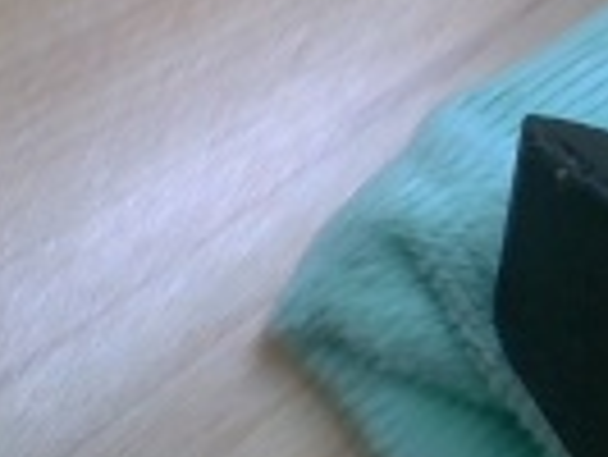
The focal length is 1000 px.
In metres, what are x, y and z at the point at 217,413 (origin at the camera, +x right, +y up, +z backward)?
(-0.011, -0.022, -0.119)

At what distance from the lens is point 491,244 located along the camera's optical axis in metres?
0.110

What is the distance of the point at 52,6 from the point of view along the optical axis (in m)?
0.136

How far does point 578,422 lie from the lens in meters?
0.094

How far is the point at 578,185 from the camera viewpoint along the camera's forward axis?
92mm

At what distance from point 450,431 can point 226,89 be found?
0.176 feet

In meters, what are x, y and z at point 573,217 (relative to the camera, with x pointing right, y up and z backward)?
(0.023, 0.001, -0.093)

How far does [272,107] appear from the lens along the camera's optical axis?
13.8 centimetres

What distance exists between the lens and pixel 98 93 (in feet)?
0.435

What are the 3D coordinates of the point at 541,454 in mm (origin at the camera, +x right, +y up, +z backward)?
(25, -25, -115)

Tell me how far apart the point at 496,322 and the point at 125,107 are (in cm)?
5.7

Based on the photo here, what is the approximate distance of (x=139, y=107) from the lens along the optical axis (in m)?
0.133

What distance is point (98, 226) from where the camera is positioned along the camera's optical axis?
0.125 metres

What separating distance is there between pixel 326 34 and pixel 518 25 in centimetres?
3.0

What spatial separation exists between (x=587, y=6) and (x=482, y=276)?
68mm

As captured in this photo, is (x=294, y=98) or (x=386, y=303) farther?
(x=294, y=98)

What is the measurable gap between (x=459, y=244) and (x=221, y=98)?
0.044 metres

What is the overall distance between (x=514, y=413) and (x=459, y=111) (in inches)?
1.42

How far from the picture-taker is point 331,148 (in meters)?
0.138
